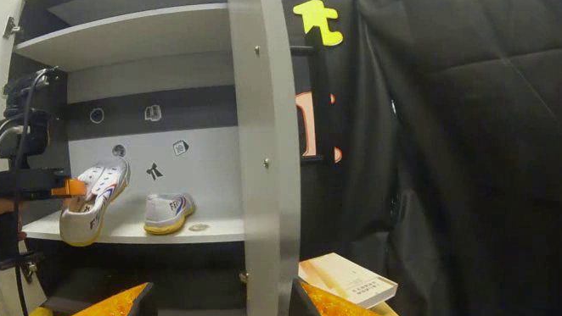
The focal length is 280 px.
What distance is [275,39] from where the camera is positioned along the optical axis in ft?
0.543

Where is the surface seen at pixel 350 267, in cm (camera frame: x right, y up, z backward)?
(21.4, -34.7, -71.1)

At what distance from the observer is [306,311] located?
0.372ft

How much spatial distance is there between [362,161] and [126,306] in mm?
1075

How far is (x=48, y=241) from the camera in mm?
425

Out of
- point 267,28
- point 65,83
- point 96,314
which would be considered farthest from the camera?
point 65,83

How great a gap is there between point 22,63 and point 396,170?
4.195 ft

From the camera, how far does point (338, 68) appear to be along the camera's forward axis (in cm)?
106.2

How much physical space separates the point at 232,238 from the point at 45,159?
0.505 meters

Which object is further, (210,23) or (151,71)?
(151,71)

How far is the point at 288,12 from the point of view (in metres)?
1.012

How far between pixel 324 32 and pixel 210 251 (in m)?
1.041

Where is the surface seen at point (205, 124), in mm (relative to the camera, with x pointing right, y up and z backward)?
(-190, 101, -676)

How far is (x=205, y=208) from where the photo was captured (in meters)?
0.588

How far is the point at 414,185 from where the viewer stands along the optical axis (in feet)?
3.186

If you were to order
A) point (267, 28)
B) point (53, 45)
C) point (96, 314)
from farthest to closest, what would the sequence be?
point (53, 45), point (267, 28), point (96, 314)

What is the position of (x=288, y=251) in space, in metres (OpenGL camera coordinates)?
(0.007, -0.069, -0.171)

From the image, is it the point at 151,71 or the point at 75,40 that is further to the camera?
the point at 151,71

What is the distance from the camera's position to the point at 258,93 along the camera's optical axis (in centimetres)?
21.4

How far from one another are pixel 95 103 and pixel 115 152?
16.9 centimetres

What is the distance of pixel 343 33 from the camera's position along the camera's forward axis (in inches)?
42.01

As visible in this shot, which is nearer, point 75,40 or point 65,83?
point 75,40

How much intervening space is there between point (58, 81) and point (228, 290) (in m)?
0.749
